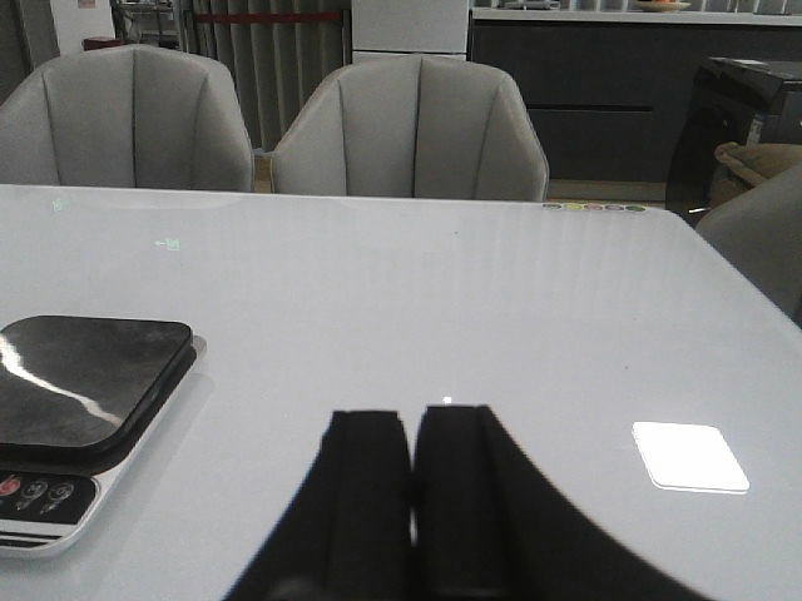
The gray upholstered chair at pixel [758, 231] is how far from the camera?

72.4 cm

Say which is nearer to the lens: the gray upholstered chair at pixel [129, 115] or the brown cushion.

the gray upholstered chair

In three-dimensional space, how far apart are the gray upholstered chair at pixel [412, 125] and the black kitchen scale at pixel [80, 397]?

88.4 cm

